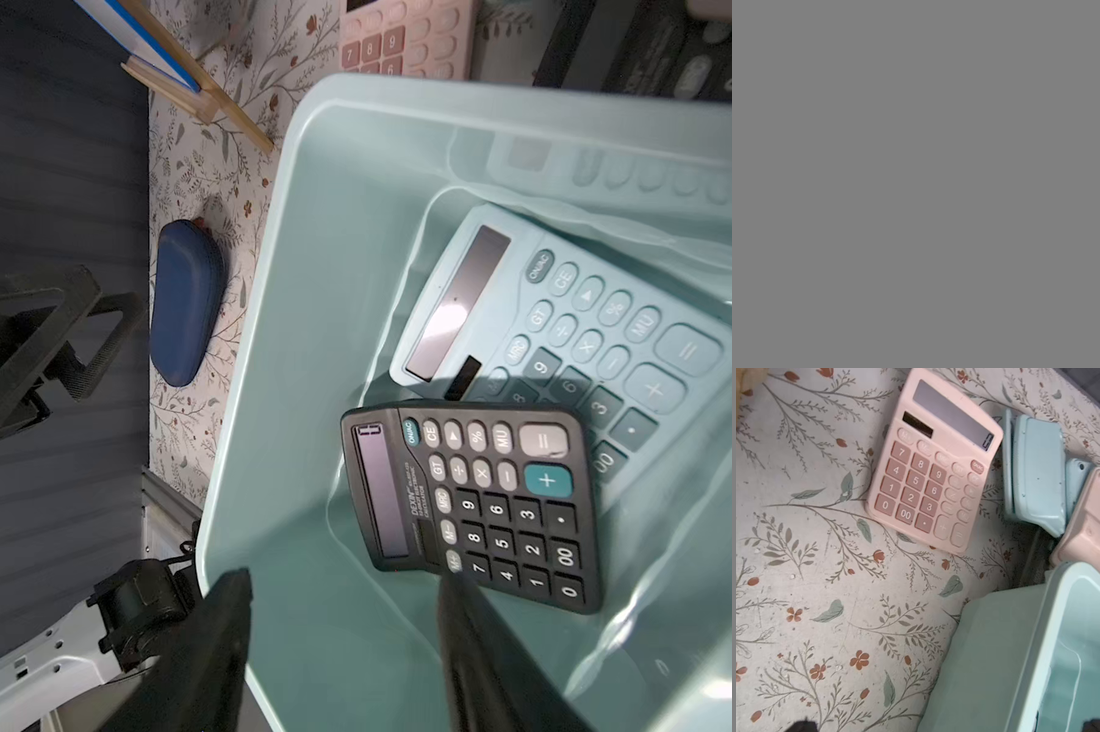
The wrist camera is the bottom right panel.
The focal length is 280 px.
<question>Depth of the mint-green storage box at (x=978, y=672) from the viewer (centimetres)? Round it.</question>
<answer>23</answer>
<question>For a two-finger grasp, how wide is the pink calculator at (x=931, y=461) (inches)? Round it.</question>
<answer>5</answer>
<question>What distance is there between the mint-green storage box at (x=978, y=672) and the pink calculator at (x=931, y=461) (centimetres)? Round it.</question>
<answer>20</answer>
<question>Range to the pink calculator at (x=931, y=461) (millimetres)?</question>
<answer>287</answer>
